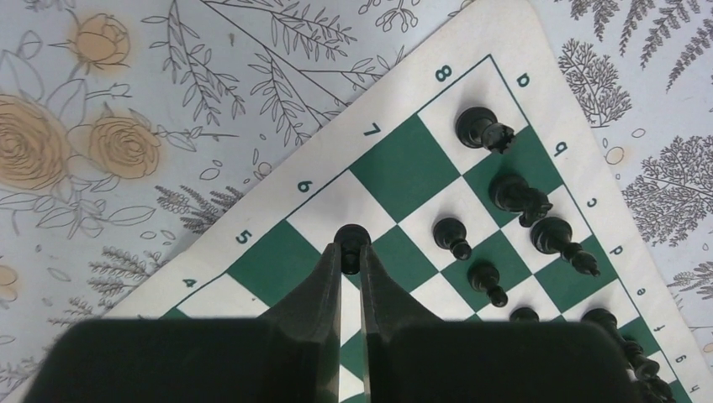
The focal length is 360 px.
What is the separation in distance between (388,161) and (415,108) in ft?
0.082

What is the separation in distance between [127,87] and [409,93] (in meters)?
0.110

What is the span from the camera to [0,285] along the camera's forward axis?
16.4 cm

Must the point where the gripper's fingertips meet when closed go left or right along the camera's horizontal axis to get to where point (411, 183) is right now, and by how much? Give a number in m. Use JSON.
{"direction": "right", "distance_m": 0.026}

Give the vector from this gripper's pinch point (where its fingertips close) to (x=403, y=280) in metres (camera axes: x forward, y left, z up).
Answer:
(0.036, -0.025, -0.020)

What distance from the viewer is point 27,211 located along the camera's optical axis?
0.500ft

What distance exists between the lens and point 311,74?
143 millimetres

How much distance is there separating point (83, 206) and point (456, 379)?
178mm

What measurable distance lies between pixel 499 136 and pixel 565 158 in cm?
5.7

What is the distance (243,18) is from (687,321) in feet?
0.983

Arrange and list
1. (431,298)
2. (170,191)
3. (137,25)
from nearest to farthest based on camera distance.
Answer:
(137,25) → (170,191) → (431,298)

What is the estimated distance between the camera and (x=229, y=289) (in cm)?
17.6

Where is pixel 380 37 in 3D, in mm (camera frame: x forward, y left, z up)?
(140, -9, 66)

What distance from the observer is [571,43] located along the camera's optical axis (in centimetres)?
14.9

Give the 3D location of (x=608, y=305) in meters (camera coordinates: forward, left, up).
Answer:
(0.209, -0.146, -0.058)

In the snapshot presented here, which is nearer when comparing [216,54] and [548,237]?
[216,54]

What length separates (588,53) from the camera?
0.151 metres

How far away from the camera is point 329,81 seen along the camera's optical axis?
0.145 meters

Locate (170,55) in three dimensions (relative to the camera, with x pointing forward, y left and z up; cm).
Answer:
(13.5, 7.1, 5.6)

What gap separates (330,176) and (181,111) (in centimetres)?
6.5

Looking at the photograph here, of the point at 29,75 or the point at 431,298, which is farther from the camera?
the point at 431,298

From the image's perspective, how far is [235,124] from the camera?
0.148m

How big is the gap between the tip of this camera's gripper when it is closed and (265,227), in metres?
0.044

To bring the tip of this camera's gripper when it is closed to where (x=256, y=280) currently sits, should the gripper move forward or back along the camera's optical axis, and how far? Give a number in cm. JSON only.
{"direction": "forward", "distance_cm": 2.6}

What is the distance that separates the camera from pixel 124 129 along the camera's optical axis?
144 mm

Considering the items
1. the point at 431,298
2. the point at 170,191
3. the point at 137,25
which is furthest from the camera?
the point at 431,298
